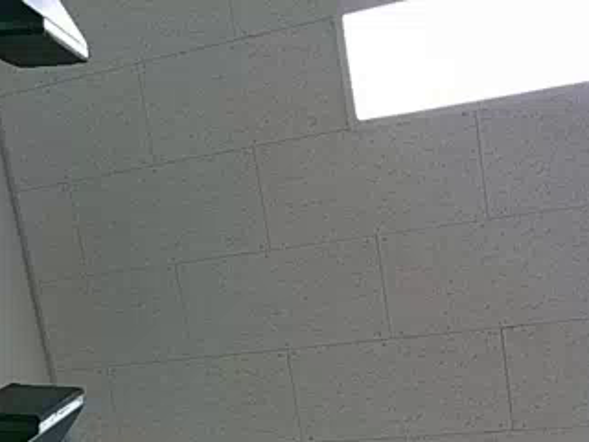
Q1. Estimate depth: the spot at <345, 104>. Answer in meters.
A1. 1.077m

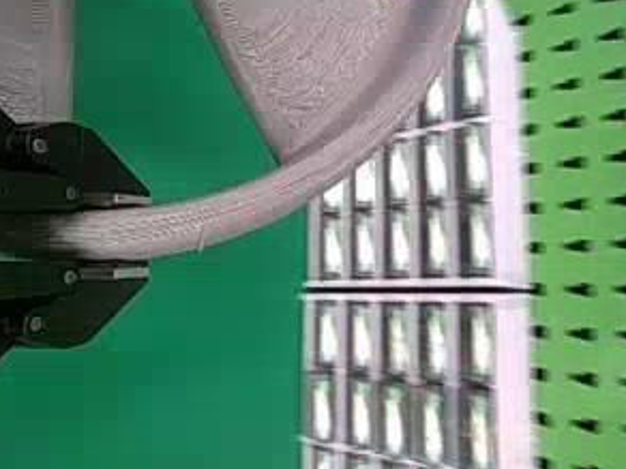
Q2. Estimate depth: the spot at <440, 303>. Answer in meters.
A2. 0.448m

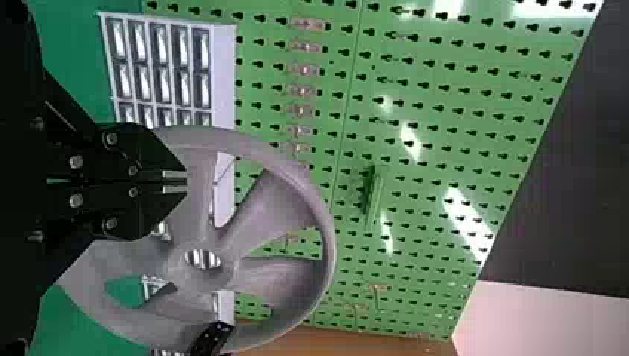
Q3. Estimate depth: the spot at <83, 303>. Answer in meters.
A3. 0.348m

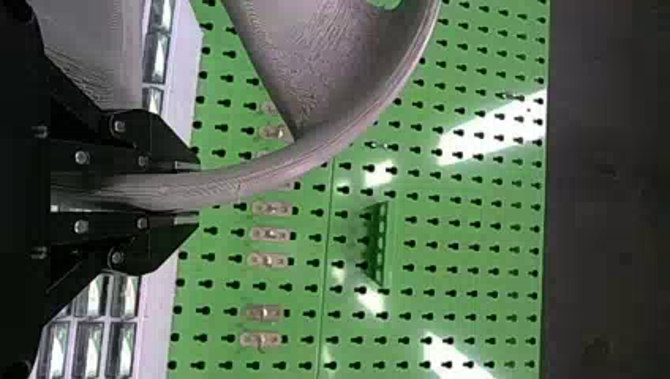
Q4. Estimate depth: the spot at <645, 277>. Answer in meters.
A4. 0.897m

